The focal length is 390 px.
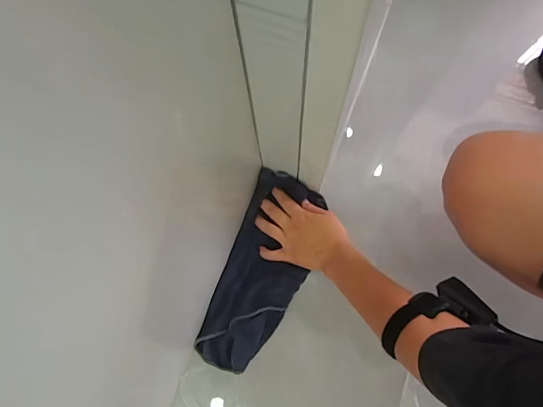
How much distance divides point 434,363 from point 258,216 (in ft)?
1.139

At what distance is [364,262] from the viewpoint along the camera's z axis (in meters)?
0.502

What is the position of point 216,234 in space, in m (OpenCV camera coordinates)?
(-0.089, 0.051, 0.634)

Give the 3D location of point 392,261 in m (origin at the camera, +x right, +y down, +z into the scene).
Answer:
(0.194, 0.093, 0.625)

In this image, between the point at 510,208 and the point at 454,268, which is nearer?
the point at 510,208

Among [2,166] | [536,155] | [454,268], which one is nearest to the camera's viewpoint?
[536,155]

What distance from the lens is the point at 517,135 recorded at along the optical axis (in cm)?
42.5

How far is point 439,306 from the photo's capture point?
418mm

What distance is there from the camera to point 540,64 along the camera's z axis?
2.447 ft

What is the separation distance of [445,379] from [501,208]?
18.5 centimetres

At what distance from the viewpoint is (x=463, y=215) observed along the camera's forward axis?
17.72 inches

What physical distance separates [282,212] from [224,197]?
0.325 ft

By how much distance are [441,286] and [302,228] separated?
213 mm

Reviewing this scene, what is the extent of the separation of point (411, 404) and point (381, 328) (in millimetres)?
227

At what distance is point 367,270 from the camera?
1.608 ft

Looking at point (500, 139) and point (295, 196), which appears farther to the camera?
point (295, 196)

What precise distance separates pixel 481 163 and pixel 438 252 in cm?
25.5

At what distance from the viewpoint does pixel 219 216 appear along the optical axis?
0.635m

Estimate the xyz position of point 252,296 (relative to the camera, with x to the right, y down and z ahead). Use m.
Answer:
(-0.028, 0.142, 0.594)

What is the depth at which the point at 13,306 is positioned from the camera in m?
0.570

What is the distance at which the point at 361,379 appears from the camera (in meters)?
0.598

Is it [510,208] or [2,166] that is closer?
[510,208]

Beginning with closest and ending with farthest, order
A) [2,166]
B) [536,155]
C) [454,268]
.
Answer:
1. [536,155]
2. [2,166]
3. [454,268]
